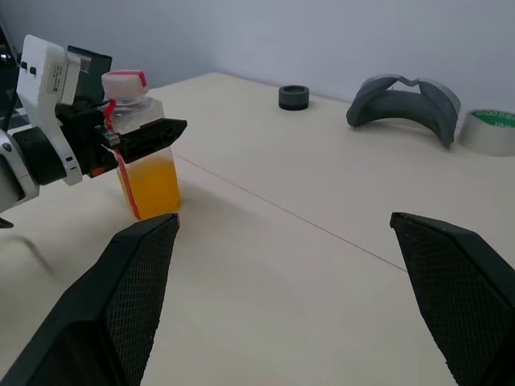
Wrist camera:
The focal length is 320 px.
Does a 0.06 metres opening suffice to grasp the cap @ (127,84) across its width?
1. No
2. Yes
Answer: 2
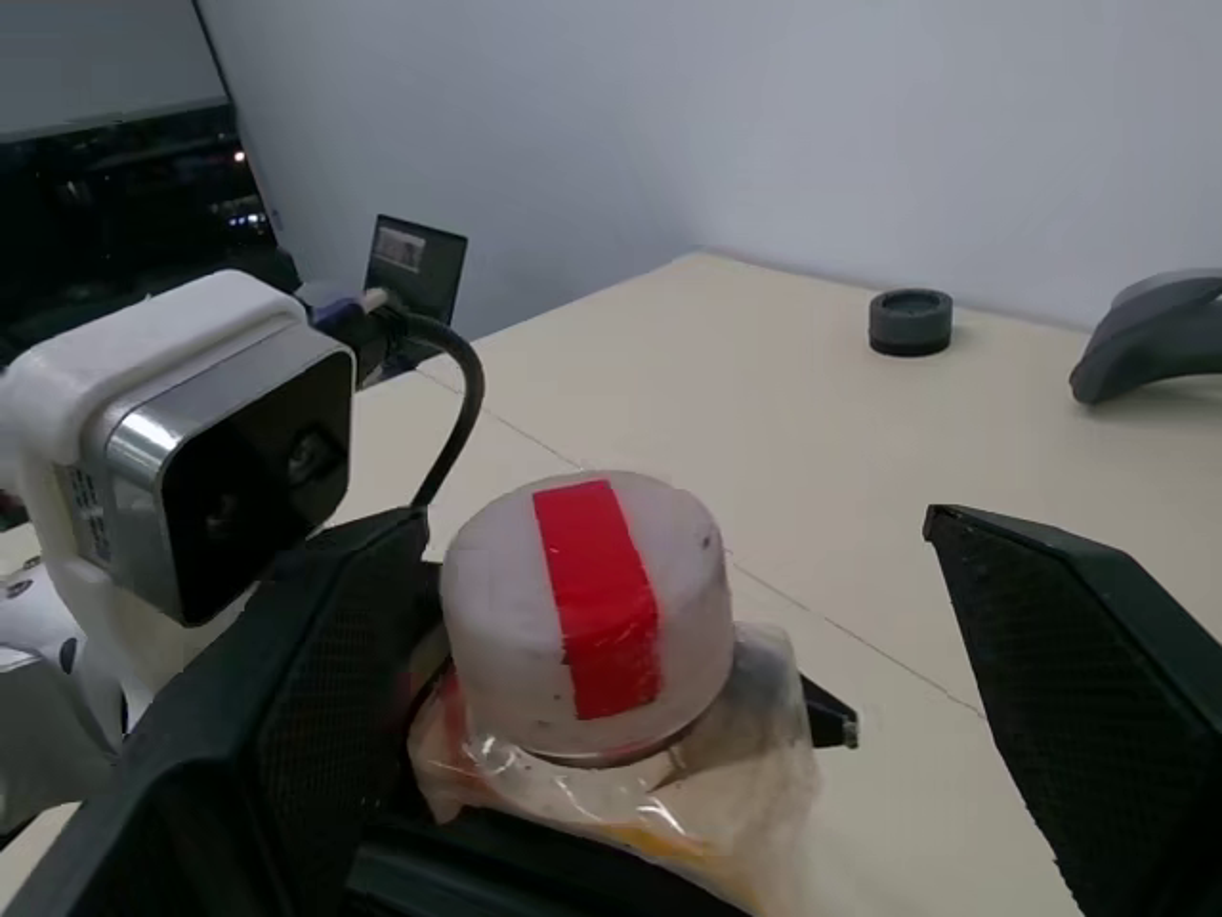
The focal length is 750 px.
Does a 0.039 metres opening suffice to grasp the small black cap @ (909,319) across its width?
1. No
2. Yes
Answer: 1
